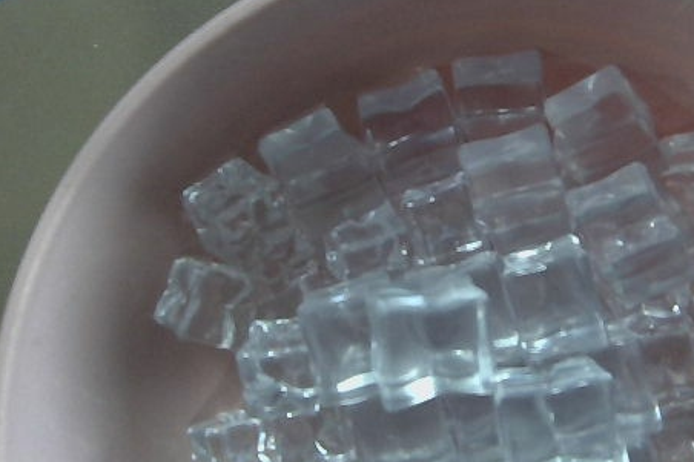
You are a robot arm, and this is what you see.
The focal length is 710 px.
Input: width of the ice at (x=601, y=122) less than 1 cm?
Options: No | Yes
Output: No
Input: Considering only horizontal position, should the ice at (x=601, y=122) be moved right or left to be centred in the frame?
Options: right | left
Output: left
